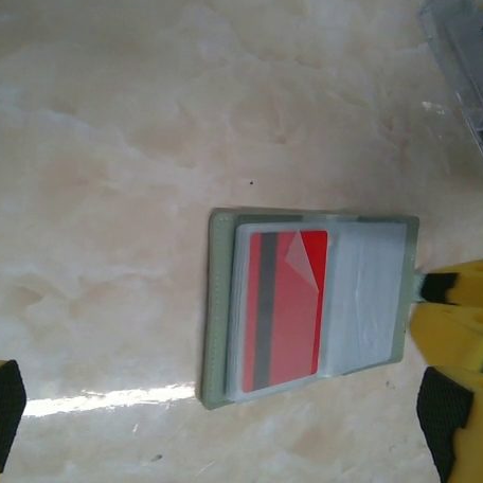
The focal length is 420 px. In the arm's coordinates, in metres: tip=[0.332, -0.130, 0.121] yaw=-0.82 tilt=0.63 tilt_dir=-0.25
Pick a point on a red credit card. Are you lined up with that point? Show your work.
Red credit card: pixel (286, 263)
Going straight down, the gripper lands at: (93, 282)
Gap right in the picture: about 0.098 m
Gap up in the picture: about 0.001 m
Picture right, in the arm's axes = (cos(yaw), sin(yaw)) = (cos(-0.82), sin(-0.82)) = (0.682, -0.731)
Picture up, in the arm's axes = (-sin(yaw), cos(yaw)) = (0.731, 0.682)
Move = gap right * picture right + gap up * picture up = 0.098 * (0.682, -0.731) + 0.001 * (0.731, 0.682) = (0.068, -0.071) m
New position = tip + move = (0.332, -0.130) + (0.068, -0.071) = (0.400, -0.201) m
Length of the move = sqrt(0.068^2 + (-0.071)^2) = 0.098 m
Lined up (within 0.02 m)? 0.098 >= 0.02, so no
